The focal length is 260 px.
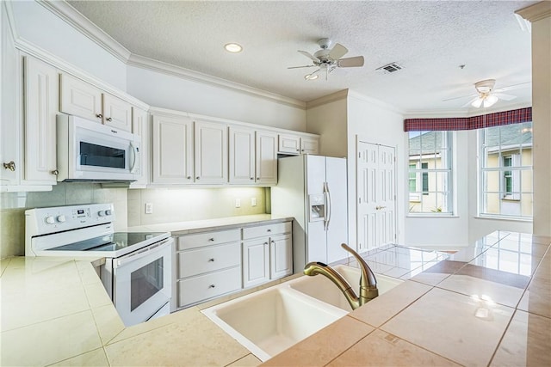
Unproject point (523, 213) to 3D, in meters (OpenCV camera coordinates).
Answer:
(4.17, 0.51, 4.47)

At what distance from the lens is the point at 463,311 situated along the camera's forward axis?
65cm

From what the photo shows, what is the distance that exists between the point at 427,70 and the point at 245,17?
2358mm

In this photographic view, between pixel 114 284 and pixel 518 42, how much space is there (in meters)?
4.10

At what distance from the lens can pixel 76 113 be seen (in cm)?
184

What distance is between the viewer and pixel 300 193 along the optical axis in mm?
3391

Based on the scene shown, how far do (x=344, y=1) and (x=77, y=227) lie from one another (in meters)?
2.67

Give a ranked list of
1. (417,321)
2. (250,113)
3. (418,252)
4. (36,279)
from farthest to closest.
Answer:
(250,113)
(418,252)
(36,279)
(417,321)

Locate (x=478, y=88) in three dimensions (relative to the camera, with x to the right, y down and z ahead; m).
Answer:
(2.79, -1.32, 3.65)

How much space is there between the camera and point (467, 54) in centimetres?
285

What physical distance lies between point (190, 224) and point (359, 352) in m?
2.68

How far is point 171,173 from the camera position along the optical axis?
279 cm

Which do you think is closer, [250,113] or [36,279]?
[36,279]

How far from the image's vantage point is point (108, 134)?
2055 mm

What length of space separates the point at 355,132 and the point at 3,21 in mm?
3797

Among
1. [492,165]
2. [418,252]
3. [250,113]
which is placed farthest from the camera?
[492,165]

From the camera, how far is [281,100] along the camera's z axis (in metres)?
4.18

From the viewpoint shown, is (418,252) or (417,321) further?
(418,252)

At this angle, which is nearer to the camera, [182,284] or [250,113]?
[182,284]

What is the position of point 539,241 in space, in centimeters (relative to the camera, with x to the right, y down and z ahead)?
(151, 34, 152)

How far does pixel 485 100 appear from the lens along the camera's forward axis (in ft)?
12.1

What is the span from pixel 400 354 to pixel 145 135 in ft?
8.93

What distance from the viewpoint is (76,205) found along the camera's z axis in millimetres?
2080
